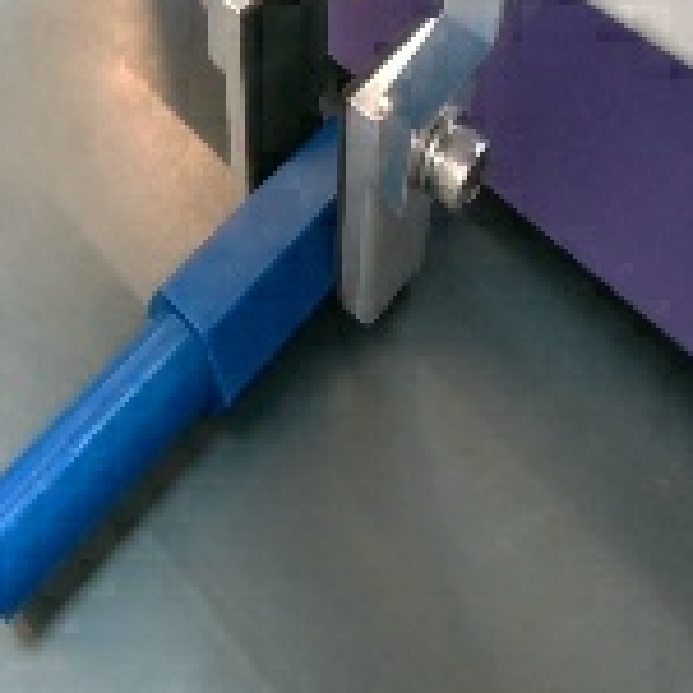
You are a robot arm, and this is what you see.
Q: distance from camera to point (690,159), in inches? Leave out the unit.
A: 5.1
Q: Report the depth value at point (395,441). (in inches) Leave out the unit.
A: 5.5
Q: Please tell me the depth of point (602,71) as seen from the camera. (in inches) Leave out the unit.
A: 5.2
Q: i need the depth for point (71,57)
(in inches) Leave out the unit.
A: 7.1
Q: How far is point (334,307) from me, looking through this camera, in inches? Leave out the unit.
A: 6.0
